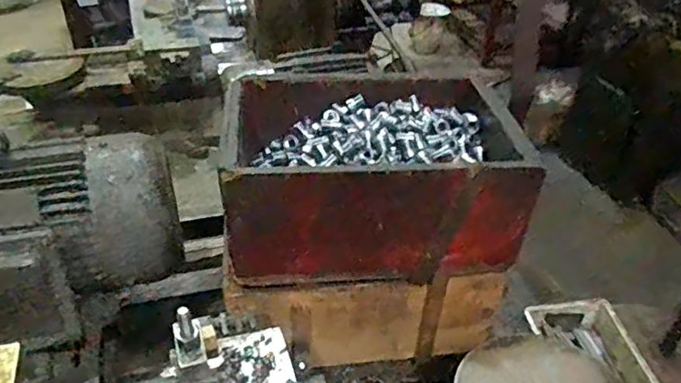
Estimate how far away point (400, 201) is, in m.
0.651
